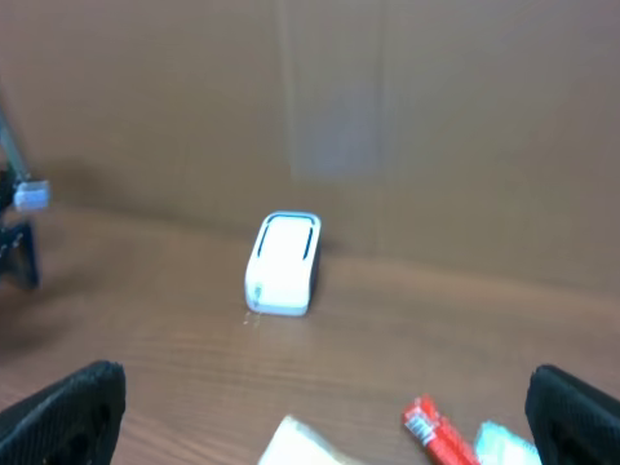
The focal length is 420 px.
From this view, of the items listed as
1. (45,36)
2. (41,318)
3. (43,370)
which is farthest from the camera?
(45,36)

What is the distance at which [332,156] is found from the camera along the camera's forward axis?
0.645 metres

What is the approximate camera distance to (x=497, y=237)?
60.0 cm

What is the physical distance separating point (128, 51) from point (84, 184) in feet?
1.093

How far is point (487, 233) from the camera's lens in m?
0.603

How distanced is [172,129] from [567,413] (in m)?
0.762

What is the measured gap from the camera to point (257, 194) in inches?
28.97

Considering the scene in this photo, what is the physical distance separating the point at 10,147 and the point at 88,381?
3.497ft

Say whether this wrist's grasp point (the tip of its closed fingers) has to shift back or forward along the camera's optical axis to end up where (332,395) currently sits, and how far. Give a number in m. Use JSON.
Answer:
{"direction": "forward", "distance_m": 0.365}

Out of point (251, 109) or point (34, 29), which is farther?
point (34, 29)

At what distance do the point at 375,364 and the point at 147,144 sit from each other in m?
0.574

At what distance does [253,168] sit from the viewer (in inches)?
28.11

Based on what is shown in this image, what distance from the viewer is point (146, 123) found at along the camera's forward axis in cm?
76.4

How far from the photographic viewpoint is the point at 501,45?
19.30 inches

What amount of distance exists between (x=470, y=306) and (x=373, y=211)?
0.667 ft

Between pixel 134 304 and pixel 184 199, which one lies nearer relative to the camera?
pixel 134 304

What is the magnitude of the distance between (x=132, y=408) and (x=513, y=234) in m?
0.537

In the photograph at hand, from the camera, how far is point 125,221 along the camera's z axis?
2.883ft

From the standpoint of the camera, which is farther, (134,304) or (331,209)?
(331,209)

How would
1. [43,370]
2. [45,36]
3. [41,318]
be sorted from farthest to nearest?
1. [45,36]
2. [41,318]
3. [43,370]

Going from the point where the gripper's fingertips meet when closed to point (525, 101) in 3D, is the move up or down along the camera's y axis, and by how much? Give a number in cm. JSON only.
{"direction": "up", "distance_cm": 19.8}

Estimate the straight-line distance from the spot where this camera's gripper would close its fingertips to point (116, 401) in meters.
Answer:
0.047

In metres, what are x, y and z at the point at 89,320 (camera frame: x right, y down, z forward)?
(-0.309, 0.124, 0.601)

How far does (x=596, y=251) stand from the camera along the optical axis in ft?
1.821

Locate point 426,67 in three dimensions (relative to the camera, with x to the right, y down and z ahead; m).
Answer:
(0.152, -0.214, 0.535)

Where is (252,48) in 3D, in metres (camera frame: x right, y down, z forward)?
(-0.084, -0.271, 0.617)

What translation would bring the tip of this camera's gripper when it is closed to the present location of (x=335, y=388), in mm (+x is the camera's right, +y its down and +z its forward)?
(25, 140, 374)
